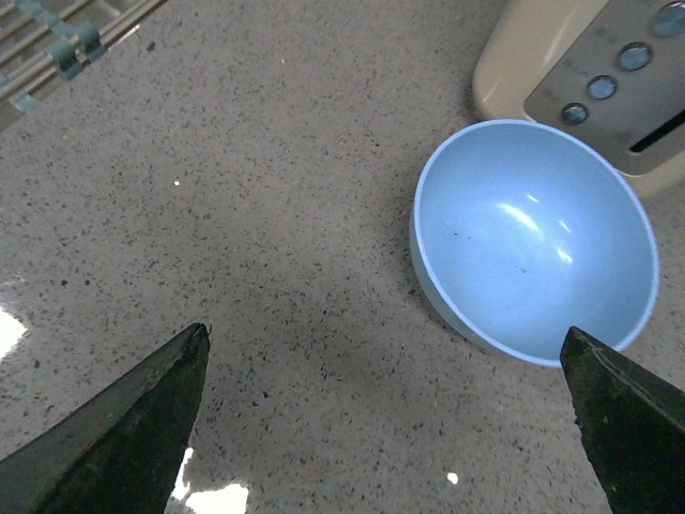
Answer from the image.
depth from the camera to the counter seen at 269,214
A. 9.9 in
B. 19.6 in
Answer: A
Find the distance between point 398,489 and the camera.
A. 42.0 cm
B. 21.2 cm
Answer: B
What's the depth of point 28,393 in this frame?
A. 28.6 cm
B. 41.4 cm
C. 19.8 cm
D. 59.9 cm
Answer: C
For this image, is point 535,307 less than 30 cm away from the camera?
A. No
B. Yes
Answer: B
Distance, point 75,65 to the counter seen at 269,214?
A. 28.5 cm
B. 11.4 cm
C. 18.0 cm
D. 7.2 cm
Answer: C
